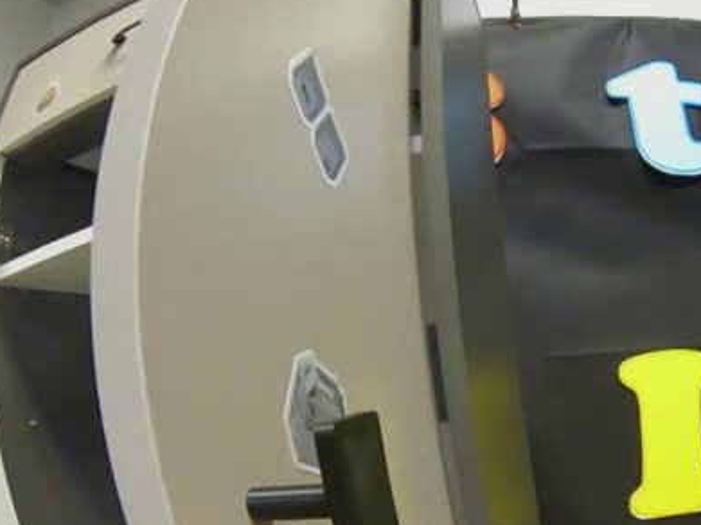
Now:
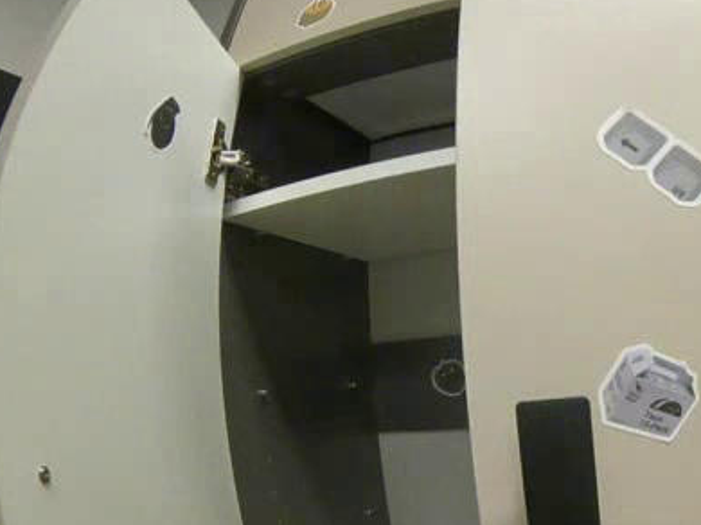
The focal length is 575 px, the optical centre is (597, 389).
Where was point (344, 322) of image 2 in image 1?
hidden
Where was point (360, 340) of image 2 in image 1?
hidden
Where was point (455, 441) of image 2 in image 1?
hidden
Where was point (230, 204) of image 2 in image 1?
out of view
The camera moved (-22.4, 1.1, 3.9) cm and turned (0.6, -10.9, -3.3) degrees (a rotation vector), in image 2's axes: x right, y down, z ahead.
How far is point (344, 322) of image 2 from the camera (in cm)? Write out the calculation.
Same point in image 1: hidden, so can't triangulate
Depth by eye ≈ 60.8 cm
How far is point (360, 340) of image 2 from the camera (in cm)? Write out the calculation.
Same point in image 1: hidden, so can't triangulate
Depth by eye ≈ 64.2 cm
